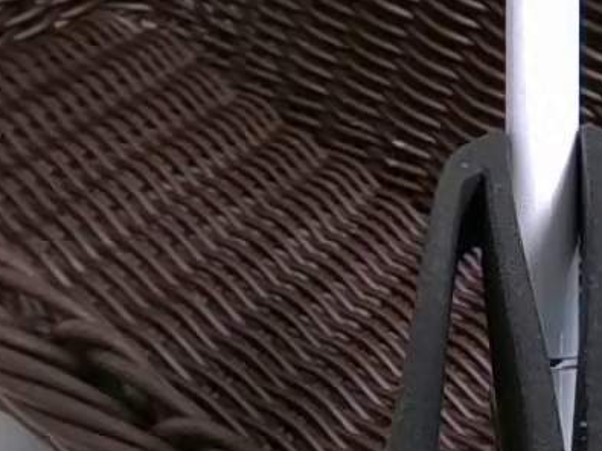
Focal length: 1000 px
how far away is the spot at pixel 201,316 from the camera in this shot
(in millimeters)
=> 294
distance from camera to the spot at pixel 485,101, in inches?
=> 12.1
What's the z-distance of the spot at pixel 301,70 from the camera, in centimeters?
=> 35.1
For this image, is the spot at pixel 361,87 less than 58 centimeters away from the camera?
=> yes
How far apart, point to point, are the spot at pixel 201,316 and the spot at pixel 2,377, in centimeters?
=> 12.0
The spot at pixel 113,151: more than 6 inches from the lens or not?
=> yes
